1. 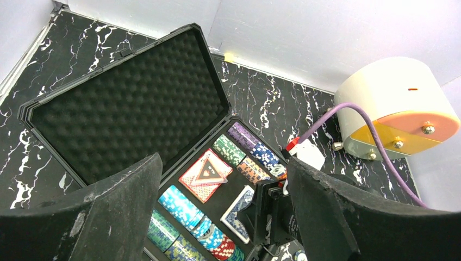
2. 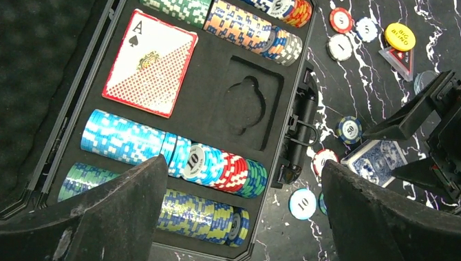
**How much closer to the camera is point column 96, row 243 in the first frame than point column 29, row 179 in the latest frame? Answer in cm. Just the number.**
18.4

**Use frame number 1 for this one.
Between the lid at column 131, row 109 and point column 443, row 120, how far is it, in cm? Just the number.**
65.2

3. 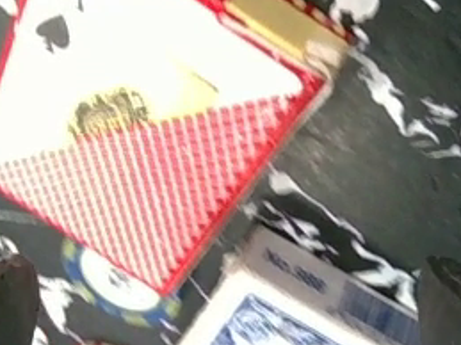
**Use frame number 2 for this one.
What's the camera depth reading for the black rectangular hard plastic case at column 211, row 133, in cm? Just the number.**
31.6

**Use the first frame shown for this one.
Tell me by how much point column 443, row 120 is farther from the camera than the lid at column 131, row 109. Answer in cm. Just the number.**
11.5

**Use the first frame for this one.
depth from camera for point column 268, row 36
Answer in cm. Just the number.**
65.8

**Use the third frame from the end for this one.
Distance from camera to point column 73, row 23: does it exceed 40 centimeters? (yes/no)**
Yes

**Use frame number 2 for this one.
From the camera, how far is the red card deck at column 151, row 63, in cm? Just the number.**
29.1

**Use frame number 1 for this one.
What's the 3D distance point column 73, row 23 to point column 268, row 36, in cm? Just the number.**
50.3

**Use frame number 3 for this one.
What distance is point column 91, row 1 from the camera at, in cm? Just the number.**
16.4

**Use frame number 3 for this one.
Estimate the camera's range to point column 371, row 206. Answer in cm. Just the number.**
19.4

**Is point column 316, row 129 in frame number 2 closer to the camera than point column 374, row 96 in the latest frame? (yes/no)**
No

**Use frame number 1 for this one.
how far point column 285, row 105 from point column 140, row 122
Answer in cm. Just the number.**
44.3

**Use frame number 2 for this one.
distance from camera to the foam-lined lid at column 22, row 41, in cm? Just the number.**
25.7

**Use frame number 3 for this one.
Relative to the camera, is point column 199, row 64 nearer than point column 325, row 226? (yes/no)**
Yes

